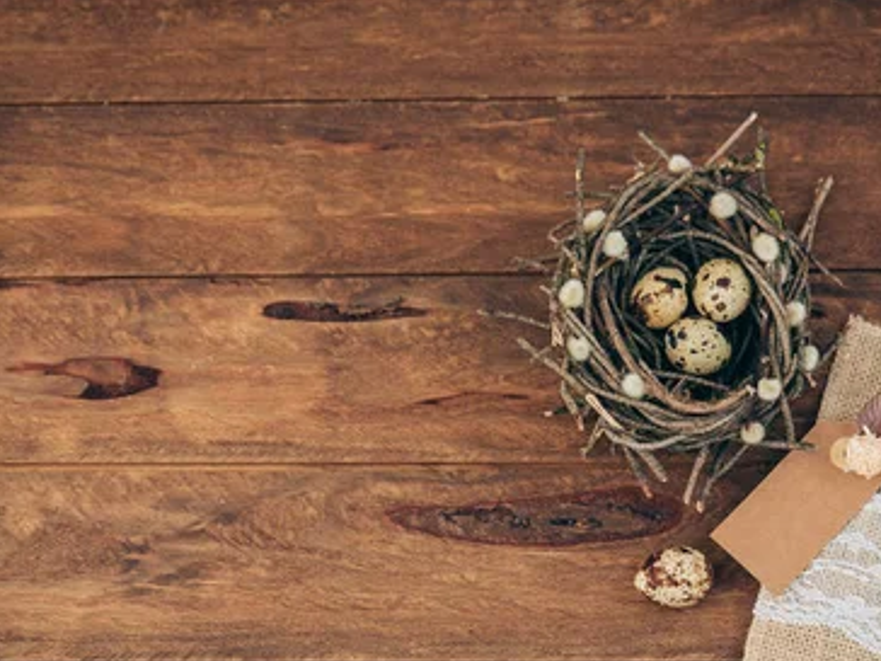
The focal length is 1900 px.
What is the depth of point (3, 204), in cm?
86.5
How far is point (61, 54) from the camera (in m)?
0.873
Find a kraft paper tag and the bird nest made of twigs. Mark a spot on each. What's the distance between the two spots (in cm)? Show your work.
Kraft paper tag: at (795, 512), depth ≈ 80.9 cm
Bird nest made of twigs: at (683, 315), depth ≈ 78.5 cm
Gap across the image ≈ 9.6 cm
Depth gap = 80.9 − 78.5 = 2.4 cm
Distance = √(gap across the image² + depth gap²) = √(9.6² + 2.4²) = 9.9 cm
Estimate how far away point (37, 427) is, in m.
0.851
